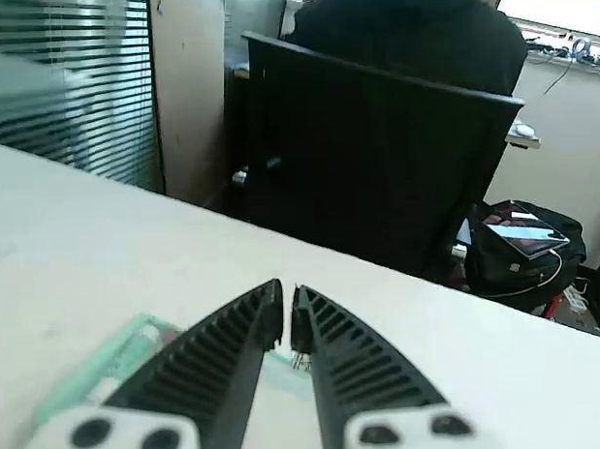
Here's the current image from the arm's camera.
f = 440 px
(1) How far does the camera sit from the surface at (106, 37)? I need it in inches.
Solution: 39.7 in.
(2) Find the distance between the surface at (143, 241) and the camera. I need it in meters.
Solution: 0.511 m.
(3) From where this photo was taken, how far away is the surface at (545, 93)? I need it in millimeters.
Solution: 2104 mm.
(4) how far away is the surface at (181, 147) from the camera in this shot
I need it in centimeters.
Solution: 131.9 cm.
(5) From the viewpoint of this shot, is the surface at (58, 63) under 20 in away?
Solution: No.
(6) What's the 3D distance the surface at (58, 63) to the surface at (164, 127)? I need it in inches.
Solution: 12.7 in.
